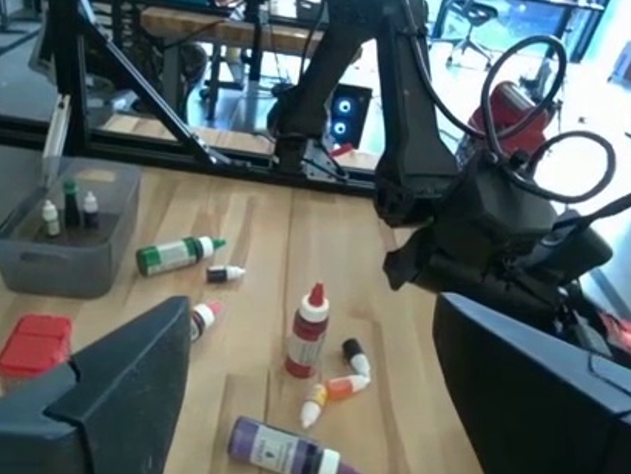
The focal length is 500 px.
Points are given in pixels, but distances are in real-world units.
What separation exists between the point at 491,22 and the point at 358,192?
414.1cm

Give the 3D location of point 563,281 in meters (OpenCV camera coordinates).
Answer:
(0.201, 0.036, 0.424)

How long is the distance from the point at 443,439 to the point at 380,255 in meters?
0.296

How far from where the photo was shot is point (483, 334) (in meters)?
0.089

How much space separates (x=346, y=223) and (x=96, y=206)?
1.223 feet

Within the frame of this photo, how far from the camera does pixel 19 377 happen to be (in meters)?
0.387

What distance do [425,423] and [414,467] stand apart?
0.052 m

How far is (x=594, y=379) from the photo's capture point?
0.071 meters

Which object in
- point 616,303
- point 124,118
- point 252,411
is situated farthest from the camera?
point 616,303

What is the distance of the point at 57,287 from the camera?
549 mm

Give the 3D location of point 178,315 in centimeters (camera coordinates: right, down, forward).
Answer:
(-2.6, 1.5, 9.3)

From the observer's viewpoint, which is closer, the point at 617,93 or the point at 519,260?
the point at 519,260

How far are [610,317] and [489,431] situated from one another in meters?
0.423

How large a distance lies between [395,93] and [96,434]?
453mm

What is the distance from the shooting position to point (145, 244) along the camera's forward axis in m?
0.670

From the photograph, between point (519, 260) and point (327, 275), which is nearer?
point (519, 260)

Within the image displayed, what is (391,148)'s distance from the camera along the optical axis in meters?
0.471

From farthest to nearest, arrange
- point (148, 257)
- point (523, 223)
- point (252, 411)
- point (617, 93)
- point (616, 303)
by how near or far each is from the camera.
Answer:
point (617, 93) → point (616, 303) → point (148, 257) → point (252, 411) → point (523, 223)

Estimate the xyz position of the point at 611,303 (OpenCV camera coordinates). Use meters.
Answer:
(1.230, 0.276, 2.184)

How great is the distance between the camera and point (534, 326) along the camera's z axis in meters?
0.423

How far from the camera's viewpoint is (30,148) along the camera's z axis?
0.837 m

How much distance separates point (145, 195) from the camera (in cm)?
76.5

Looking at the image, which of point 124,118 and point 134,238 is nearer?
point 134,238
